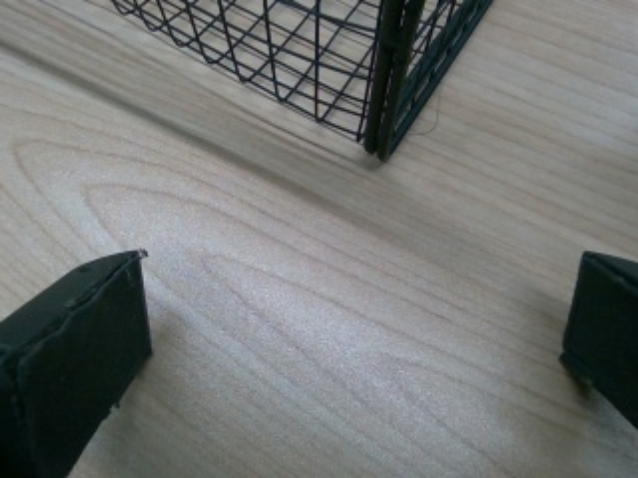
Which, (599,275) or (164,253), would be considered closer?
(599,275)

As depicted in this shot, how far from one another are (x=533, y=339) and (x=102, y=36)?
0.156 m

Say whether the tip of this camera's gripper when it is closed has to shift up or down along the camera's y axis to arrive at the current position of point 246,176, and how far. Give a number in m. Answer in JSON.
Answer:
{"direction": "up", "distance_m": 0.023}

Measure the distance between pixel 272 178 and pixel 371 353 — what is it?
5.2 cm

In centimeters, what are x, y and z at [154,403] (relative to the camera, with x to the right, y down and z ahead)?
(-3.5, 3.5, 9.1)

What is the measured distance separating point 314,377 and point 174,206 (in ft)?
0.185

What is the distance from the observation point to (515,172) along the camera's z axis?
11.6 centimetres

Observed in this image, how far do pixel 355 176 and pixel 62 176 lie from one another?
0.080m

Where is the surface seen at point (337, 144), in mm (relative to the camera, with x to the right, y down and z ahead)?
(5, -26, 121)

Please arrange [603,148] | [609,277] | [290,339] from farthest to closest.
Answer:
[603,148], [290,339], [609,277]

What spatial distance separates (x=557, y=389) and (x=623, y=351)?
2.5cm

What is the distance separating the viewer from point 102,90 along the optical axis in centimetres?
13.1

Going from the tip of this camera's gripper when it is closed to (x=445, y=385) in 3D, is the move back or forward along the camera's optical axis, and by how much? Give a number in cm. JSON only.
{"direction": "back", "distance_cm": 2.0}

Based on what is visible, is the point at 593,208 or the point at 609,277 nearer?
the point at 609,277

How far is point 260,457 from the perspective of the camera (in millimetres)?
86

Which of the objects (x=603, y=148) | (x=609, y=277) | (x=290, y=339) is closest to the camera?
(x=609, y=277)

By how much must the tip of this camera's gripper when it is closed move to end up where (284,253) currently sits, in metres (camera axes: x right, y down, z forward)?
(-0.017, -0.003, -0.006)

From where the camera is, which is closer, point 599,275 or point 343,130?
point 599,275

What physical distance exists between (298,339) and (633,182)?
0.321ft

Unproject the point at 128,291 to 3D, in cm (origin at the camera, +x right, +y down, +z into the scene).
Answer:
(-3.3, 0.9, 7.5)

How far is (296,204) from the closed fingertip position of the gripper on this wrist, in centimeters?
2.1

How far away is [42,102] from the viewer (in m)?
0.129

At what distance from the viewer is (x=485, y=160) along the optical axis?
118 millimetres

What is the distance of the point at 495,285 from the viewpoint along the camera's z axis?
0.335 feet

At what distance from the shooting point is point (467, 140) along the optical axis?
12.1cm

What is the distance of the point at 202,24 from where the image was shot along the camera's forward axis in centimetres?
14.3

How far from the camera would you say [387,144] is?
110 millimetres
